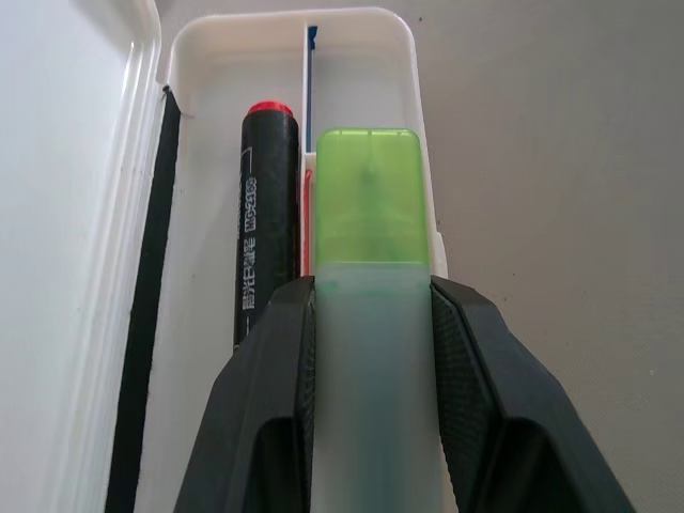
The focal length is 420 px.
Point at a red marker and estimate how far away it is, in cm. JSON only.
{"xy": [265, 214], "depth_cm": 11.5}
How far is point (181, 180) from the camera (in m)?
0.132
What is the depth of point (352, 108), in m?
0.139
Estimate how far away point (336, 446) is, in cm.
8.1
